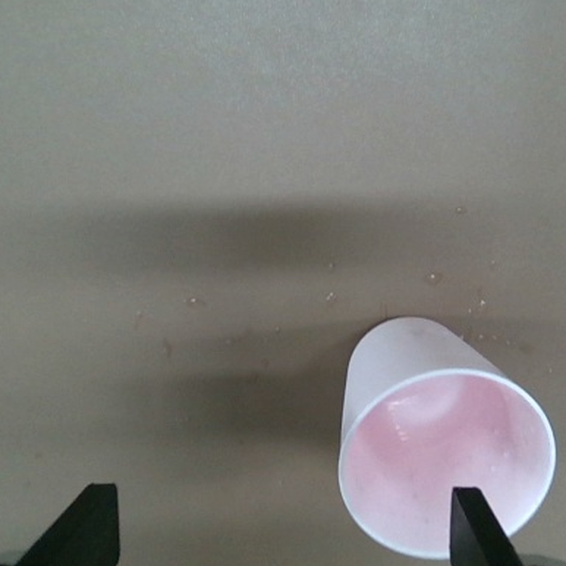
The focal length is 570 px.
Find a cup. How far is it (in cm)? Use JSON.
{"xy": [433, 418], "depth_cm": 27.1}
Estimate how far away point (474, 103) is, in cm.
24.2
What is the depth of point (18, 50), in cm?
22.7
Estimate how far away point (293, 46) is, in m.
0.232
